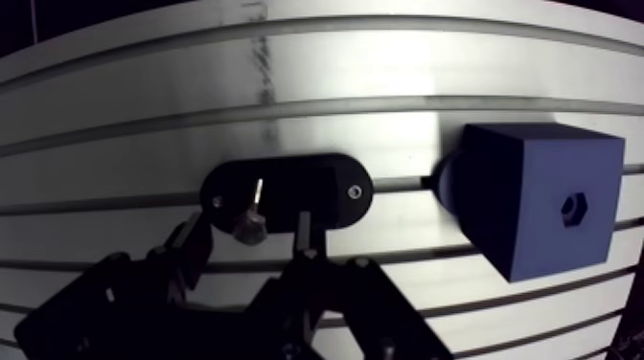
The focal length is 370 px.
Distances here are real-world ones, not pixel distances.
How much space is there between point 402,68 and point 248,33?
0.094 meters

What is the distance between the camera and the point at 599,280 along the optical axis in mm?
255

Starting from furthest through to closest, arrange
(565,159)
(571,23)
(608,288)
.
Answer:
(608,288)
(571,23)
(565,159)

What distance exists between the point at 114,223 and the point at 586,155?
293mm

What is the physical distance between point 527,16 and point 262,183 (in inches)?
8.02

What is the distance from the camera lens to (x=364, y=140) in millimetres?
216

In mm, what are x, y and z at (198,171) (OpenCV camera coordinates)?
(-74, -11, 220)

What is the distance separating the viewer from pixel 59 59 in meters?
0.196

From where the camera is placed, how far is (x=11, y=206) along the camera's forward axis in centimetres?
23.1

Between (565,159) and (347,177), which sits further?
(347,177)

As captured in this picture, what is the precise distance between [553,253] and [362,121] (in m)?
0.133

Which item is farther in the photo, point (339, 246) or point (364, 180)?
point (339, 246)

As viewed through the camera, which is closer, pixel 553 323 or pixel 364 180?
pixel 364 180

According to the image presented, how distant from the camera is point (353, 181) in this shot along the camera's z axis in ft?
0.699

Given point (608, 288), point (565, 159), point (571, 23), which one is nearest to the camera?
point (565, 159)

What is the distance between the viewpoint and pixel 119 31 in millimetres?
194

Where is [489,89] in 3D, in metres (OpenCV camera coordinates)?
(0.108, -0.063, 0.207)

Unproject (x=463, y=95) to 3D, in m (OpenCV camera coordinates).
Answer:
(0.090, -0.059, 0.210)

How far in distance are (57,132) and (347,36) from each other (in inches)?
8.15

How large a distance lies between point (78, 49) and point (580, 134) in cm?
31.4

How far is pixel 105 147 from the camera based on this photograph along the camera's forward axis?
21.4cm

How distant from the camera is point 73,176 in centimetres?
21.9

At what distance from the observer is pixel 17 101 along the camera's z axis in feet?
0.664
